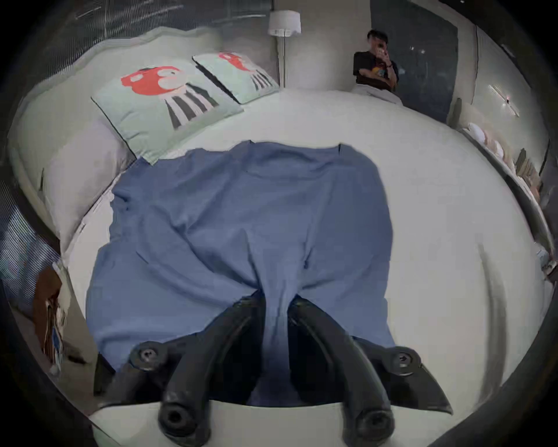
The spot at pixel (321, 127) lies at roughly thirty-six centimetres from the camera.
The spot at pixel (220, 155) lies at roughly twenty-five centimetres from the camera.
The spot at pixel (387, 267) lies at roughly thirteen centimetres from the camera.
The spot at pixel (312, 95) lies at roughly sixty-nine centimetres from the camera.
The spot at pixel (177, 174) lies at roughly twenty-five centimetres from the camera.
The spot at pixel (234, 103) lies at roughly forty-eight centimetres from the camera.
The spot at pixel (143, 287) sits thirteen centimetres from the camera.
